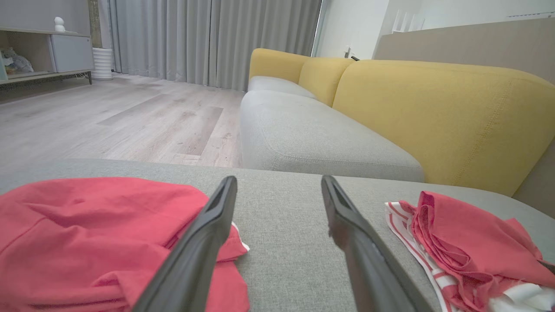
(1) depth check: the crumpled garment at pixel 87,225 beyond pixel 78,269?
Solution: yes
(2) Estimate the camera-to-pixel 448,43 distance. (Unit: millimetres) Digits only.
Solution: 1047
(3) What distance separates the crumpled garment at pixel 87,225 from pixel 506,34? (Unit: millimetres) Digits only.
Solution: 1357
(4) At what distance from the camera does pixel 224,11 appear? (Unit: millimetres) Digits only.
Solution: 2972
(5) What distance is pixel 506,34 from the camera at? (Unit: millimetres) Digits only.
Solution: 776
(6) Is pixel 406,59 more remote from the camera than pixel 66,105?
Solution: no
